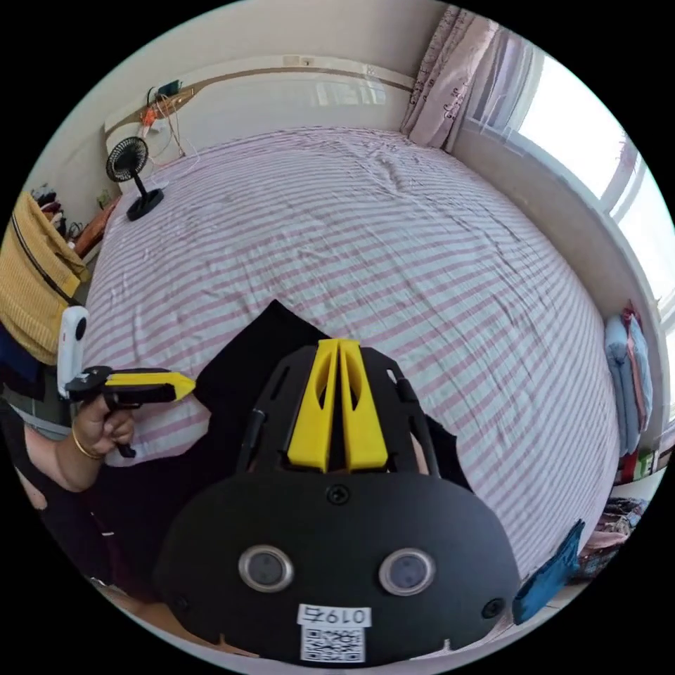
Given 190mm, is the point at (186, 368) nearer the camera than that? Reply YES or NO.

NO.

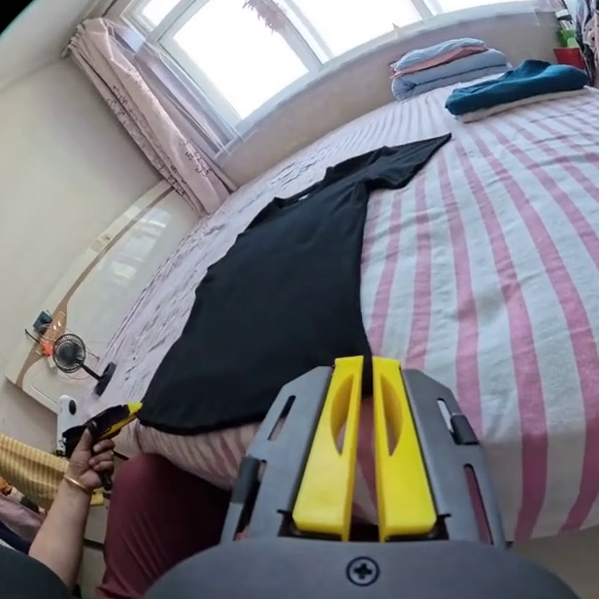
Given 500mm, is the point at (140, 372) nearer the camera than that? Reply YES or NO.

NO.

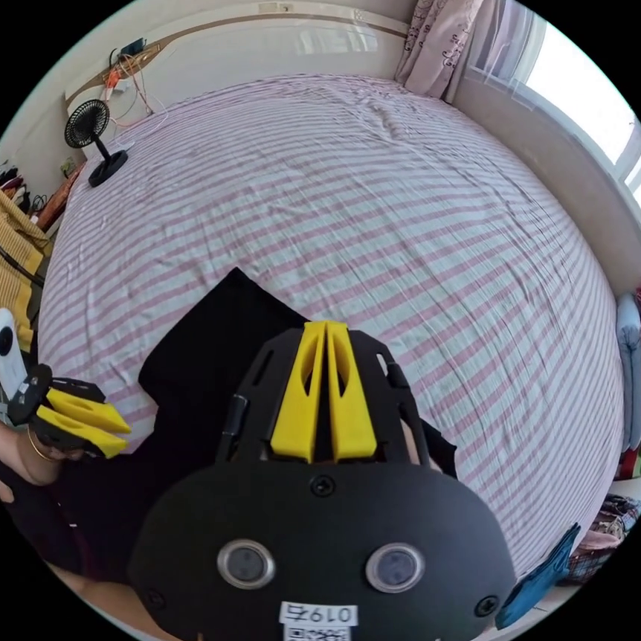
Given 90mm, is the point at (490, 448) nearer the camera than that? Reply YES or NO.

NO.

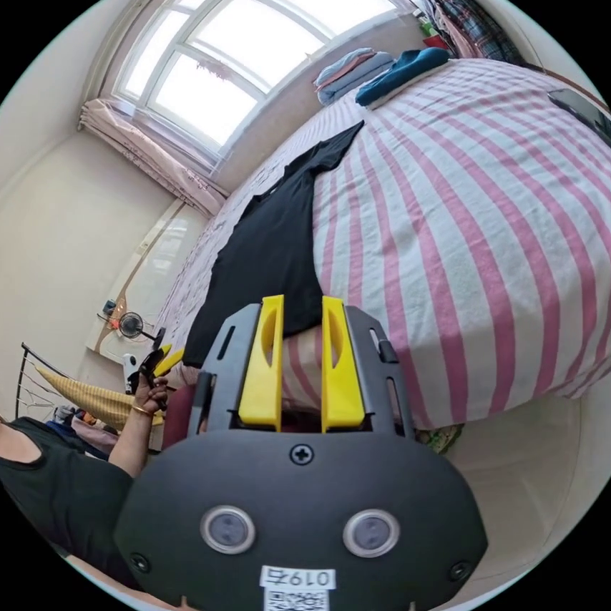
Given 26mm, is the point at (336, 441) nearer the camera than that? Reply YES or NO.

NO.

